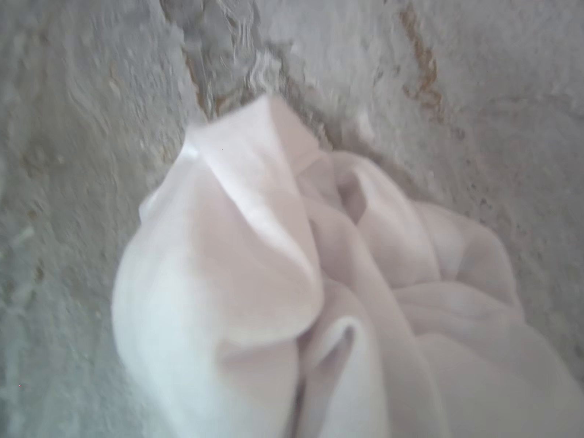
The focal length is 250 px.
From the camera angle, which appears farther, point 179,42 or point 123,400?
point 179,42

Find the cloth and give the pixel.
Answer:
(259, 284)

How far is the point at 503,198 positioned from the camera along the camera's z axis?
0.125 metres

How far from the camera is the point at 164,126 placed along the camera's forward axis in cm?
13.3

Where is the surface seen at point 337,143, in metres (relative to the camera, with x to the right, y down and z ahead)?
(0.023, -0.037, 0.130)

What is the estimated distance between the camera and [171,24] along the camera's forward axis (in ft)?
0.474

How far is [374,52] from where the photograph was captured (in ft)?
0.456

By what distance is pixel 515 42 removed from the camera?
0.456ft

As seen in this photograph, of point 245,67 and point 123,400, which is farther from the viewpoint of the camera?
point 245,67

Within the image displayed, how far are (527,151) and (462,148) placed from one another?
0.097 ft

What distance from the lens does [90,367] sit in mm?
113

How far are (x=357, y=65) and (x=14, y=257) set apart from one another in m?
0.214

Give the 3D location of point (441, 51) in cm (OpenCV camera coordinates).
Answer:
(8.1, -8.5, 13.9)

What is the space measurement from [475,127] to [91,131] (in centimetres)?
21.0

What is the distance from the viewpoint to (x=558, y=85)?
0.134 meters

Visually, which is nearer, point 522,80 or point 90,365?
point 90,365

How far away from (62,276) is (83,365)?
4.4 centimetres

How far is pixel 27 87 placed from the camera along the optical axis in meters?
0.140
